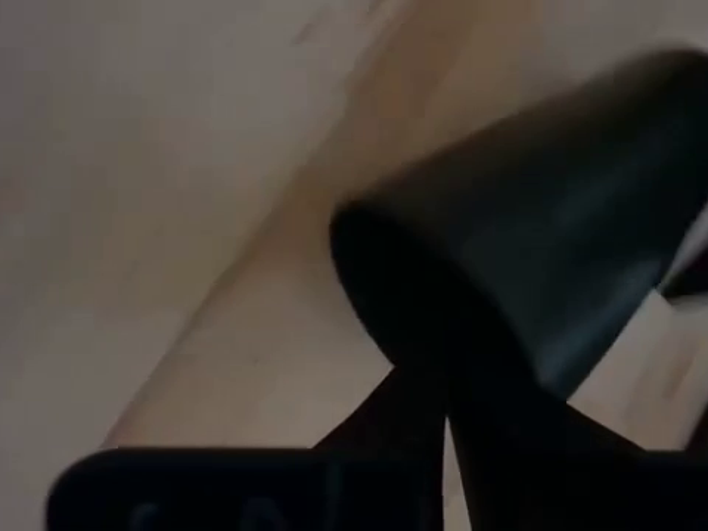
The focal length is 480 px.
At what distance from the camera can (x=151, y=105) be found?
0.12 meters

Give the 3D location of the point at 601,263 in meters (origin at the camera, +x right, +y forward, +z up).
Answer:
(0.057, 0.105, 0.001)

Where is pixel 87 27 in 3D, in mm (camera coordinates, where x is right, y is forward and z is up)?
(-56, 107, 51)

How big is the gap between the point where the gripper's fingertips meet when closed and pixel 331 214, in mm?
57

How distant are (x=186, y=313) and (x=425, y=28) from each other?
0.352 ft

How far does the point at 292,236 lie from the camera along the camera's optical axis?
0.14 metres

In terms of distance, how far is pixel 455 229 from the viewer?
0.10 metres

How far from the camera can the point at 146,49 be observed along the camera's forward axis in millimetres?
113

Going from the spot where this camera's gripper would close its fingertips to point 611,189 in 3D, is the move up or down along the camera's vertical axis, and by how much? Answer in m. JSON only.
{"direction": "up", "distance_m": 0.039}

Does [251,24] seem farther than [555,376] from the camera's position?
Yes

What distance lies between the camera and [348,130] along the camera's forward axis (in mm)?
139

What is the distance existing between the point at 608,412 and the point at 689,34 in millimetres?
192

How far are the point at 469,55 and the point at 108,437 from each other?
15.3cm

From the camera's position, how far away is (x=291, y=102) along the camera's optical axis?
0.13 m

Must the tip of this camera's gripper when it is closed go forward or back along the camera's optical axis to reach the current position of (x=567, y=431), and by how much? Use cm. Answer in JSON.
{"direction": "back", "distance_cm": 5.0}

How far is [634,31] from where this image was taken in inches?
7.32

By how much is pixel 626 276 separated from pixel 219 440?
120mm

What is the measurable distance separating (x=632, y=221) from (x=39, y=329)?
0.14 metres

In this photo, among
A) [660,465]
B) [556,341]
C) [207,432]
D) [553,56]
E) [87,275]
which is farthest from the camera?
[553,56]

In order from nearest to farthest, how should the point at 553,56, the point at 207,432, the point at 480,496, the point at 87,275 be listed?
1. the point at 480,496
2. the point at 87,275
3. the point at 207,432
4. the point at 553,56

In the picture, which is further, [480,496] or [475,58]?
[475,58]

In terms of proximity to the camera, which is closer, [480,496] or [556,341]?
[480,496]

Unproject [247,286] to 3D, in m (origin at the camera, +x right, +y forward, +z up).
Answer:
(-0.029, 0.136, -0.006)

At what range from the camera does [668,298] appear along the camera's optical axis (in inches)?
6.07

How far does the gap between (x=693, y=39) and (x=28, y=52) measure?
25.3 centimetres

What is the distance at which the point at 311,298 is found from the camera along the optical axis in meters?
0.15

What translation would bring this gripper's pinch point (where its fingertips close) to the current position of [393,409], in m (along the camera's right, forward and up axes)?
(-0.016, -0.042, 0.000)
